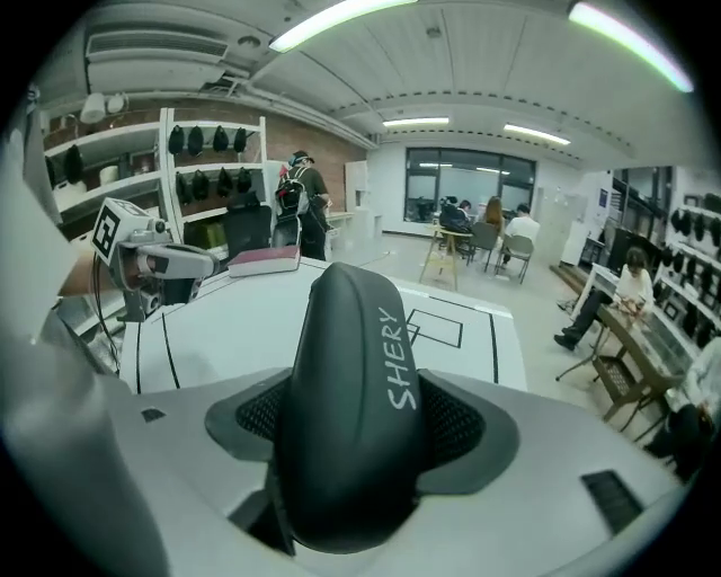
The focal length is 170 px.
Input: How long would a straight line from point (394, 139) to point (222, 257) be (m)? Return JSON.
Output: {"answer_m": 5.1}
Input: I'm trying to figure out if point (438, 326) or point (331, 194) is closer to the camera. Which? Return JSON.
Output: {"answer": "point (438, 326)"}
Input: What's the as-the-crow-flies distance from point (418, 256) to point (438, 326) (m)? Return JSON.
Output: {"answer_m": 3.1}
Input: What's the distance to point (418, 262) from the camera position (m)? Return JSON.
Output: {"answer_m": 2.9}
